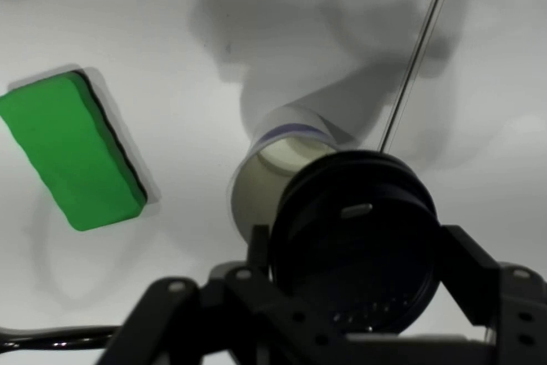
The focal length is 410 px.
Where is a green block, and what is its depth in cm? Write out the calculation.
Position in the image: (72, 152)
Endpoints: (35, 82), (107, 224)
Span in pixels = sqrt((107 - 35)^2 + (224 - 82)^2) = 159 px
True span: about 10.3 cm
Distance = focal length * true span / span in pixels = 410 * 10.3 / 159 = 26.6 cm
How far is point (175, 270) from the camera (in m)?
0.343
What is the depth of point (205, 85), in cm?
26.8
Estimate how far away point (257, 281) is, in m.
0.117
